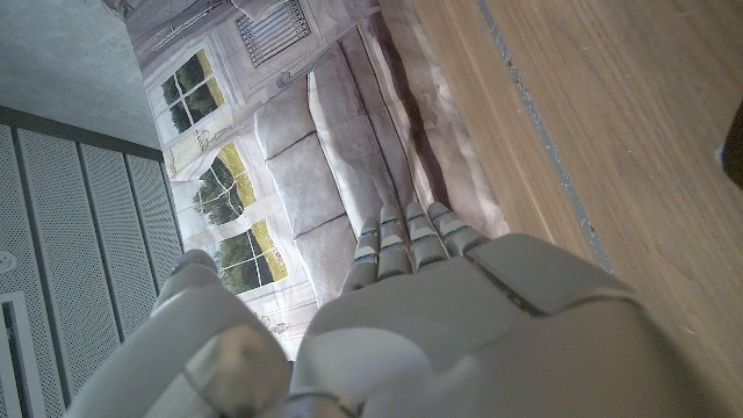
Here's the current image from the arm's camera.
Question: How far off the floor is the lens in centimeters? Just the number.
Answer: 16.8

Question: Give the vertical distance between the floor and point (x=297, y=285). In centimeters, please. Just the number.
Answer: 49.2

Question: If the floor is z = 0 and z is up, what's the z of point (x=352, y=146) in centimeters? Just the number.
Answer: 24.5

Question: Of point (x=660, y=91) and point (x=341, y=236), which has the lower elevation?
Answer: point (x=660, y=91)

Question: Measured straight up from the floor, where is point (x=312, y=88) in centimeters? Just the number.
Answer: 28.9

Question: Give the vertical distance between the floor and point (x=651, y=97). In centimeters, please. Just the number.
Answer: 0.0

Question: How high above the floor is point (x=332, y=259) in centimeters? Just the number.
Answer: 37.3

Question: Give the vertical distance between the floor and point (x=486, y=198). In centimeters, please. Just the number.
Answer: 1.6

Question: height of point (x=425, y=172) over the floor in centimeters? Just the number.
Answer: 11.6

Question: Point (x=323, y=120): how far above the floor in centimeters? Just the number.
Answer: 28.6

